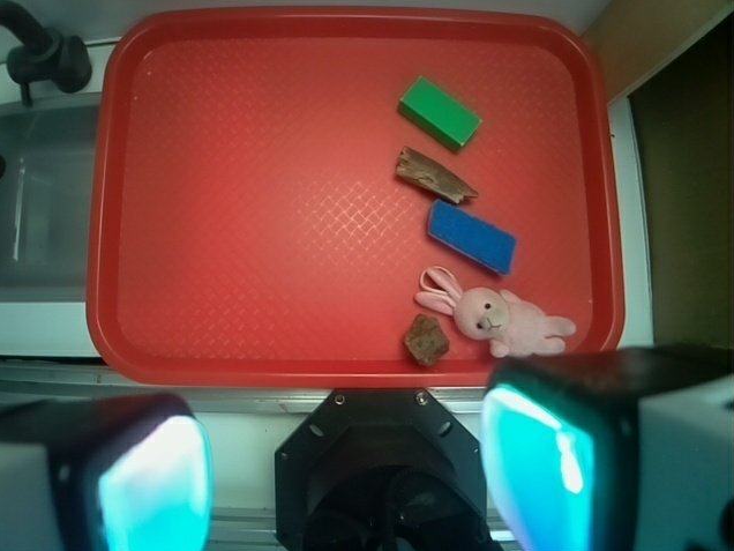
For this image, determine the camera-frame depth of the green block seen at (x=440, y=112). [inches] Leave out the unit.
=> 11.7
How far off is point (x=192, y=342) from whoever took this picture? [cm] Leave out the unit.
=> 27.8
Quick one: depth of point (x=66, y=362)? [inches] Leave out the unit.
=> 11.2
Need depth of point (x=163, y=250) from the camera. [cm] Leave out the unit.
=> 28.4
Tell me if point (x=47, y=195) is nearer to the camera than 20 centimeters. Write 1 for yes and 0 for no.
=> 0
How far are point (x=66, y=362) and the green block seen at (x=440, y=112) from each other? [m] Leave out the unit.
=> 0.361
